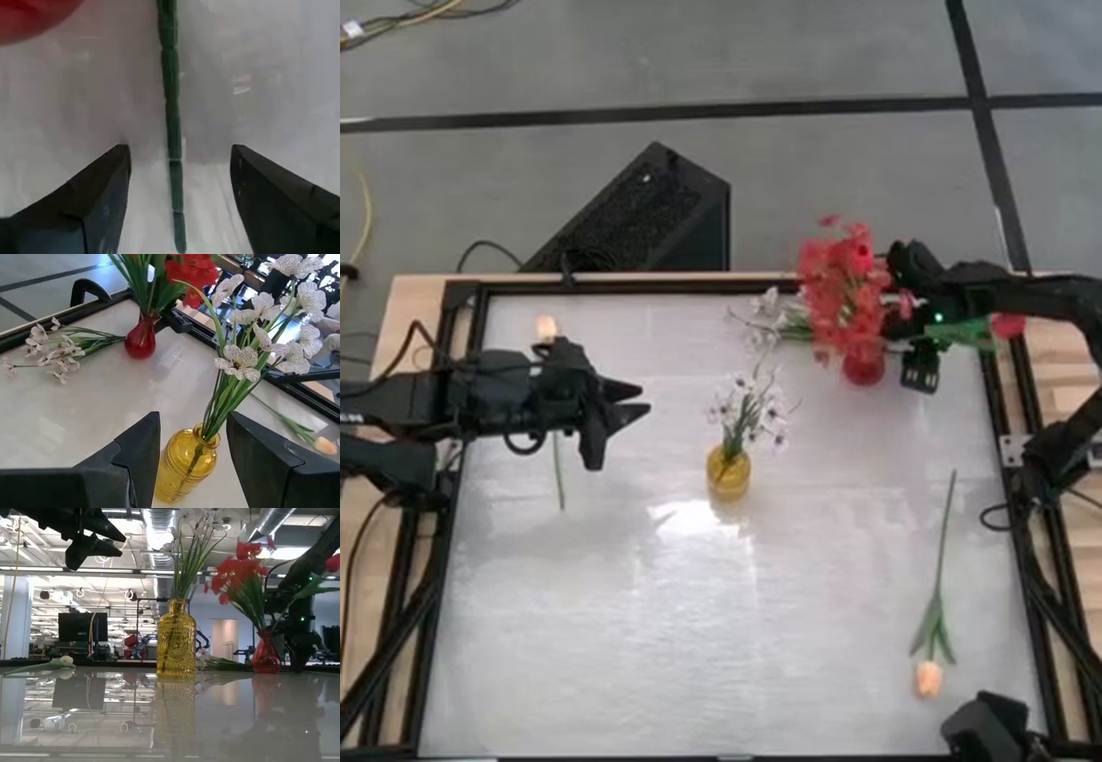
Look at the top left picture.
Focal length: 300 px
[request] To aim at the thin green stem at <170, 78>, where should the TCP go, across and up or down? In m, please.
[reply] Jog 0.004m to the left and 0.028m up.
